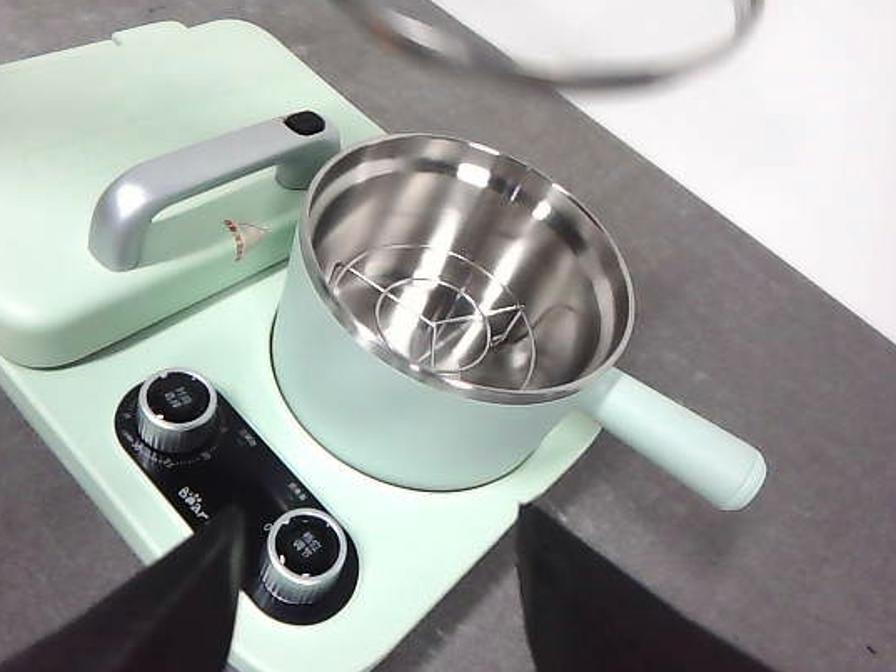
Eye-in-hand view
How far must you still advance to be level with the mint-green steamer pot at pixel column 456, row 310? 10.3 inches
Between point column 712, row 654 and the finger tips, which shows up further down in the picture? Point column 712, row 654
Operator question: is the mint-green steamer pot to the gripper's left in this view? No
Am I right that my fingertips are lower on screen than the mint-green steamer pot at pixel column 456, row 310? Yes
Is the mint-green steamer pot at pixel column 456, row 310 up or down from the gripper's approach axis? Down
